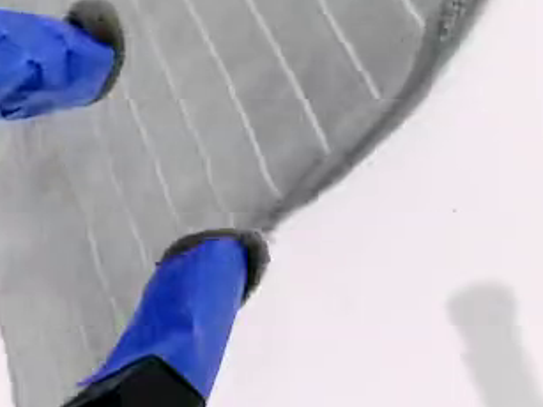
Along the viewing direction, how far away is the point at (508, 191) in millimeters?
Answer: 197 mm.
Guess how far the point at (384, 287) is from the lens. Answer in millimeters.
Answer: 219 mm.
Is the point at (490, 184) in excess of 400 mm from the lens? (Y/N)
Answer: N.
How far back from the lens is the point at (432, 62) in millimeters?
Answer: 212 mm.
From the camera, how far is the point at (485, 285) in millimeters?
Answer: 199 mm.
